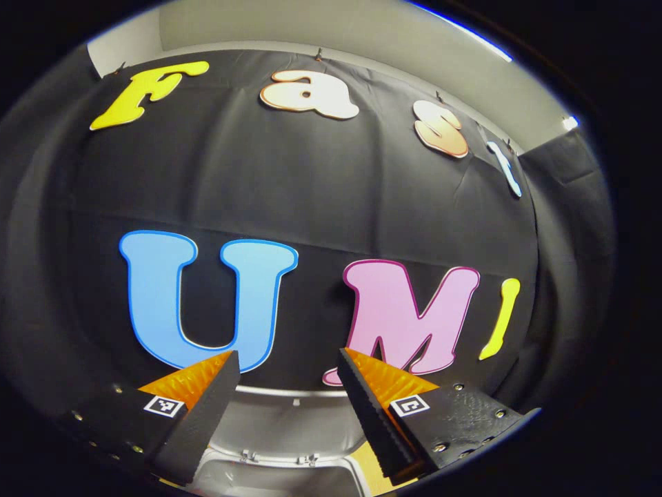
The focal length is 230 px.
Nearer to camera: the point at column 252, row 175, or the point at column 445, row 297? Use a full sentence.
=> Of the point at column 252, row 175 and the point at column 445, row 297, the camera is closer to the point at column 252, row 175.
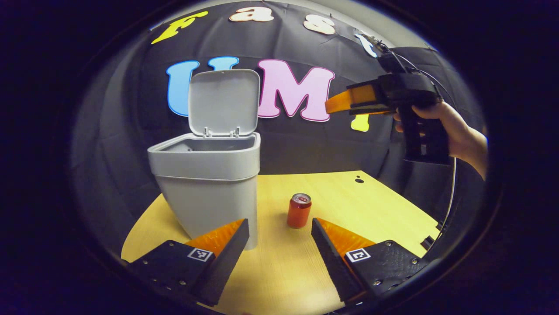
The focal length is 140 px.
Nearer to camera: the point at column 350, row 76, or the point at column 250, row 85? Use a full sentence.
=> Of the point at column 350, row 76 and the point at column 250, row 85, the camera is closer to the point at column 250, row 85.
